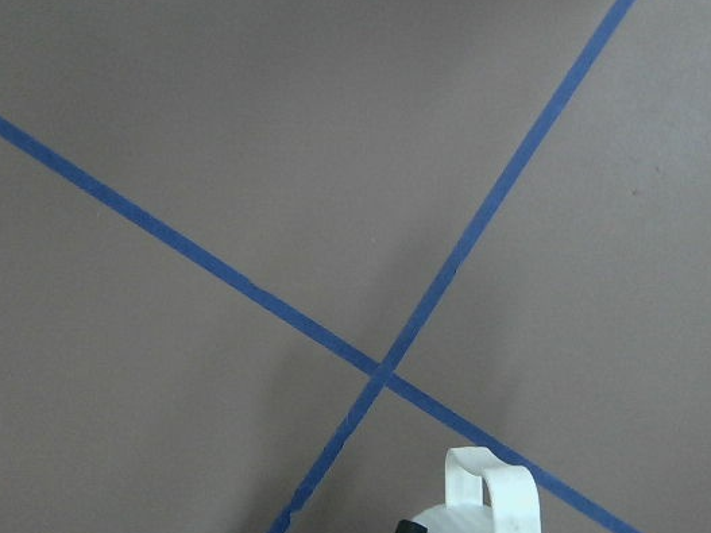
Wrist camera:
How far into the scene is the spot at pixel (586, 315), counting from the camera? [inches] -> 15.5 inches, roughly.
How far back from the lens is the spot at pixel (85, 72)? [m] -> About 0.389 metres.
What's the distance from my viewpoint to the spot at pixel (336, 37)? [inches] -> Depth: 15.5 inches.
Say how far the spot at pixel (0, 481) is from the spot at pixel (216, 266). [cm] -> It's about 18.3 centimetres.
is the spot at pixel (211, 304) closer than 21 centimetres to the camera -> Nope.
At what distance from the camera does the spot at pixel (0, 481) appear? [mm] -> Its depth is about 382 millimetres.
